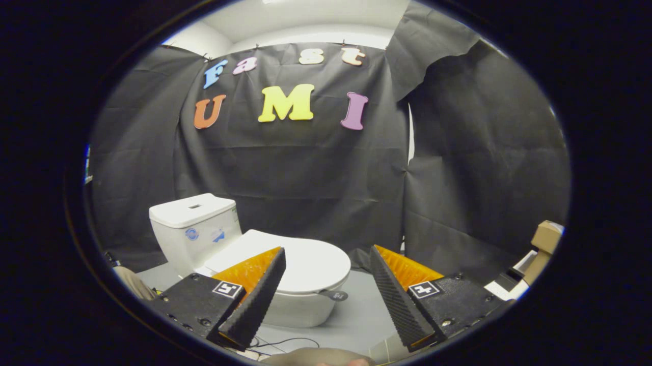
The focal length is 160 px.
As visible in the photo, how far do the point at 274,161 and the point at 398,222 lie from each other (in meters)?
0.929

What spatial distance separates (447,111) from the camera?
544 mm

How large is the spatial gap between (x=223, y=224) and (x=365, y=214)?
2.857 feet

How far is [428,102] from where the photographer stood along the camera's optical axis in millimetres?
661

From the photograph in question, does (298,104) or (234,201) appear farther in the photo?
(298,104)

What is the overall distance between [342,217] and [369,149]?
0.564 meters

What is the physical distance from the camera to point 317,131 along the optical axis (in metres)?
1.012

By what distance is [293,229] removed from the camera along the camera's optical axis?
1.115 m

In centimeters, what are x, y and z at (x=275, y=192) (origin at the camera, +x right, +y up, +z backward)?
(-37.0, -5.7, -106.4)

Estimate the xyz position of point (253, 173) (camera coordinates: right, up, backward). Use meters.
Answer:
(-0.529, 0.094, -1.036)

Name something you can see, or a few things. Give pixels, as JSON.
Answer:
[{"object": "toilet", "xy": [285, 305]}, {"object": "tank", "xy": [193, 229]}]

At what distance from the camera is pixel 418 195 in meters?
0.837

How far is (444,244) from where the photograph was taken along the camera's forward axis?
0.587m

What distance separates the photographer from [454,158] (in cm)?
56.9

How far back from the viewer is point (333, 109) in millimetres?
992

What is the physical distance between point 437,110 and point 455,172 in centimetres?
37.2

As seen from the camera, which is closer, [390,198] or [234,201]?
[234,201]
